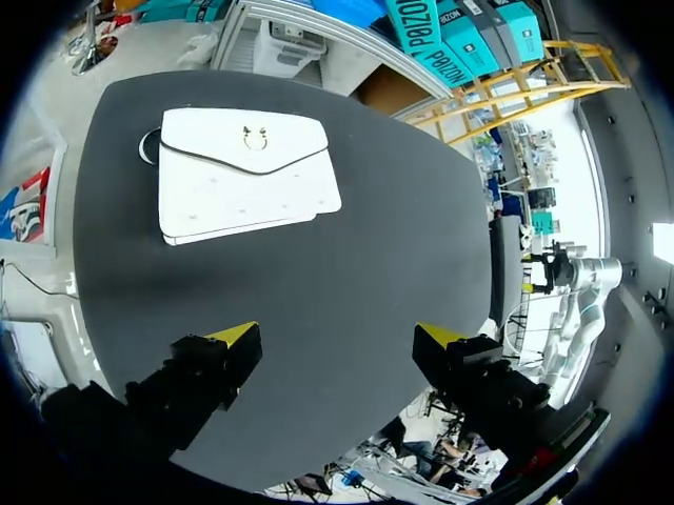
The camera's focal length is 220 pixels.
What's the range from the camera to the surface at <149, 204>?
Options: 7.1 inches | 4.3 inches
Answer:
7.1 inches
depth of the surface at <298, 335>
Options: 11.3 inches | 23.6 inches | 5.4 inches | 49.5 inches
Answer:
11.3 inches
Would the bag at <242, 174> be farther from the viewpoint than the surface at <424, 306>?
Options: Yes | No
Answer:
No
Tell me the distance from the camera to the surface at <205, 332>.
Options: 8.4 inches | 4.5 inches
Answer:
8.4 inches
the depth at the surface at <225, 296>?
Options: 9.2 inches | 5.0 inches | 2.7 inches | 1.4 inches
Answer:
9.2 inches
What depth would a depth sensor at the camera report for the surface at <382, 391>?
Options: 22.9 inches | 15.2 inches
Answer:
15.2 inches
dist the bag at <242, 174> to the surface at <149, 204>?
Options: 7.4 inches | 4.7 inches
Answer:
4.7 inches
